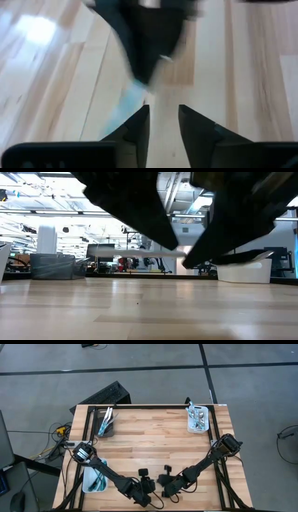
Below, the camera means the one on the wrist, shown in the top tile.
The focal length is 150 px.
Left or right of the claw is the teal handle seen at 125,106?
Left.
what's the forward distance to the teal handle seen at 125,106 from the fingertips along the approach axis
7.0 cm.
